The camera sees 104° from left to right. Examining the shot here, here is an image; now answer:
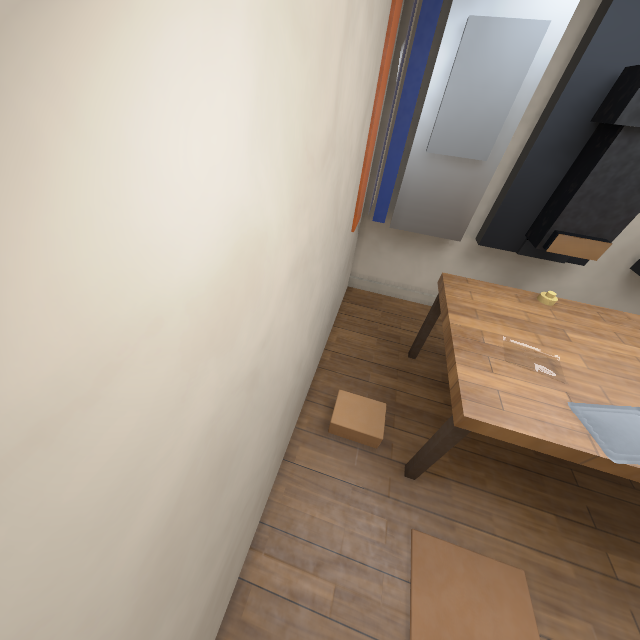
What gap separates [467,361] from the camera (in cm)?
109.0

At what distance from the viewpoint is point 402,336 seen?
7.524 ft

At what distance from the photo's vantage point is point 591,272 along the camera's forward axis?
2.092m

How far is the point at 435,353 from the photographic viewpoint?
7.129 ft

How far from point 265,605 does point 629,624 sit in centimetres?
158.9

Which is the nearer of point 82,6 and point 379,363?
point 82,6

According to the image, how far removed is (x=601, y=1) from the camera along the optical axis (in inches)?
51.17

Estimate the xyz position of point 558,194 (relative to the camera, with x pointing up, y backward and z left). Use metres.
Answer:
(0.828, -1.640, -1.574)

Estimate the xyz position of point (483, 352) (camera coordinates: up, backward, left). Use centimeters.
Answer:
(-14.9, -114.0, -74.9)

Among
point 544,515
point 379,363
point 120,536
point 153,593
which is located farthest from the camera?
point 379,363

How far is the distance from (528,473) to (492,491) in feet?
0.978

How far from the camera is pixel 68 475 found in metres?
0.230

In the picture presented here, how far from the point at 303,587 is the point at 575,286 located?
116.68 inches

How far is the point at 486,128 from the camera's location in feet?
5.058

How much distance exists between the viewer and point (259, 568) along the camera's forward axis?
43.90 inches

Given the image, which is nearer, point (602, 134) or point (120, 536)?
point (120, 536)

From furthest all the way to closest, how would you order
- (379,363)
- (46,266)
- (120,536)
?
(379,363), (120,536), (46,266)

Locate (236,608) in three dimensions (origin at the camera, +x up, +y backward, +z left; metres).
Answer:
(-1.189, -1.025, 0.344)

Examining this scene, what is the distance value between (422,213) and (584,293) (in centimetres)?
165.9

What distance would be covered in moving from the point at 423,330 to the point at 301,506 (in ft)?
4.552

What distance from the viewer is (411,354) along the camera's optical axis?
207.9 cm

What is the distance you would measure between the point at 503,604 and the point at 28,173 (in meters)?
1.903

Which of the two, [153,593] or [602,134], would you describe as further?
[602,134]
